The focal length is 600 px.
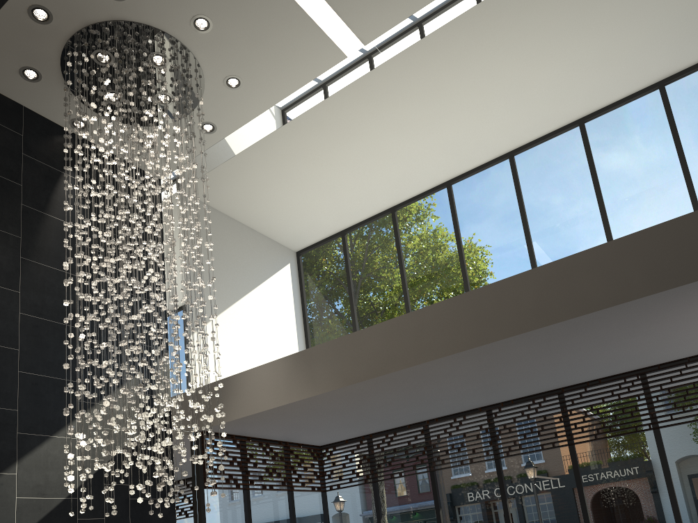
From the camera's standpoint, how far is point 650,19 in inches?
258

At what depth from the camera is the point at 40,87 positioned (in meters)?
6.33

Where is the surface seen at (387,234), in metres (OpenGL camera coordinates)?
(0.55, 0.37, -8.84)

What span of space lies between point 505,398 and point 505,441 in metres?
0.54

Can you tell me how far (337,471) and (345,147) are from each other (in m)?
4.22

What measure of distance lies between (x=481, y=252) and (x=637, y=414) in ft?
9.10

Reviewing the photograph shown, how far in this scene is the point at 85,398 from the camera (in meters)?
5.64

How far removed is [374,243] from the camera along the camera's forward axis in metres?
8.93

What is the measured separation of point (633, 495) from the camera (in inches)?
232

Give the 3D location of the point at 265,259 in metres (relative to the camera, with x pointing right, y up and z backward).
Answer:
(-1.22, 0.02, -8.98)

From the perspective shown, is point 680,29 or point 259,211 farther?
point 259,211

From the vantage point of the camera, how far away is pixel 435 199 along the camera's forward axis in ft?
28.1

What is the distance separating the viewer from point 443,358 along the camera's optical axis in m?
5.14

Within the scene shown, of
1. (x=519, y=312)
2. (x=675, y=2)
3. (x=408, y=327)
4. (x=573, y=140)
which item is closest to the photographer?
(x=519, y=312)

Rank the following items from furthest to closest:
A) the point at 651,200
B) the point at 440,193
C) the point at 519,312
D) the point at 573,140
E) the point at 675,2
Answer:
the point at 440,193
the point at 573,140
the point at 651,200
the point at 675,2
the point at 519,312

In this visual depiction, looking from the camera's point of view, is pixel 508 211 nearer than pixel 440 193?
Yes

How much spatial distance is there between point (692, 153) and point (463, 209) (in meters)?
2.61

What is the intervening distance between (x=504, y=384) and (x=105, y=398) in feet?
12.9

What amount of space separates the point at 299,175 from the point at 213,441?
3.51 metres

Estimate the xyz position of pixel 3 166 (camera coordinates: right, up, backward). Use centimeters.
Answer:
(-325, 86, -599)

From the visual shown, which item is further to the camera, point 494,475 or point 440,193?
point 440,193

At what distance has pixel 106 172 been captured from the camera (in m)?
5.70

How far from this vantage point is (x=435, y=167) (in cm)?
823
